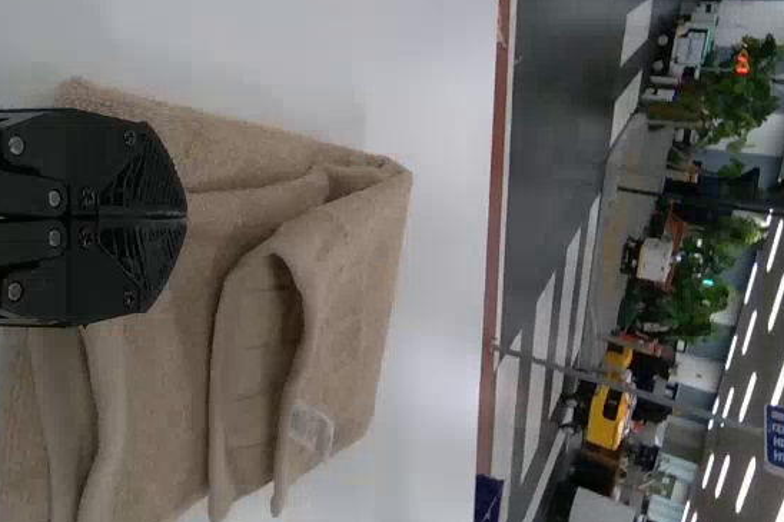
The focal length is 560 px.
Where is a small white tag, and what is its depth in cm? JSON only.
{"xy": [309, 425], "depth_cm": 27.4}
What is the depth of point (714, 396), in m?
10.218
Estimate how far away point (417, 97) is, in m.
0.431
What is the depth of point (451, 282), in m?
0.562
